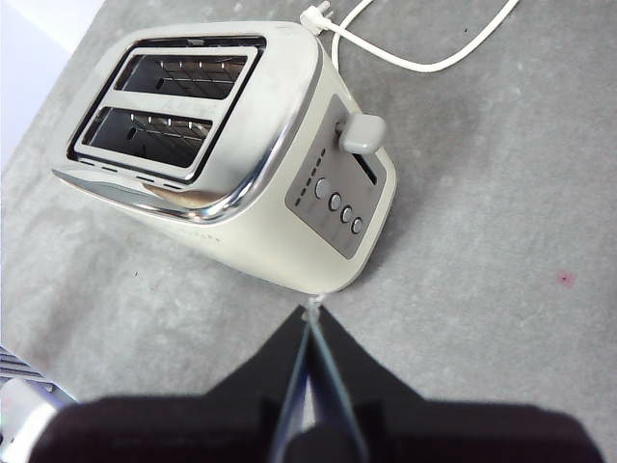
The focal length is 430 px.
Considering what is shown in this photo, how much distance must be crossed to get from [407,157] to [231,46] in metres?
0.195

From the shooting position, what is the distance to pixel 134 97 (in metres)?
0.340

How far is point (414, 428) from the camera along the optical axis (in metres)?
0.054

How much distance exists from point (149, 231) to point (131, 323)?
11.9cm

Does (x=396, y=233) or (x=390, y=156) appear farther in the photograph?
(x=390, y=156)

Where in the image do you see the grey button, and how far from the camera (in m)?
[362, 132], 0.287 m

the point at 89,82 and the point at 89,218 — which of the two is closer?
the point at 89,82

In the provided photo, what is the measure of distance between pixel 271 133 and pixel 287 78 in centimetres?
4.0

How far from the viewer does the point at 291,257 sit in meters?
0.314

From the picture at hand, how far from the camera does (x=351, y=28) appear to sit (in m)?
0.536

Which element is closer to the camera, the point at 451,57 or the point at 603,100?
the point at 603,100

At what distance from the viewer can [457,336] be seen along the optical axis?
0.338 metres

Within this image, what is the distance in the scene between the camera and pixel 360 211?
1.133ft

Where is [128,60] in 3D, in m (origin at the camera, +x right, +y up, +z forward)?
(-0.161, 0.146, 0.375)

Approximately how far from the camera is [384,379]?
88 millimetres

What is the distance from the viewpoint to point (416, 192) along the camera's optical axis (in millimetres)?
404

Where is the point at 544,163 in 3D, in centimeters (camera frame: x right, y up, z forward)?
(18.9, 5.5, 36.1)

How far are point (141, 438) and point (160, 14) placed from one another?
87.8cm
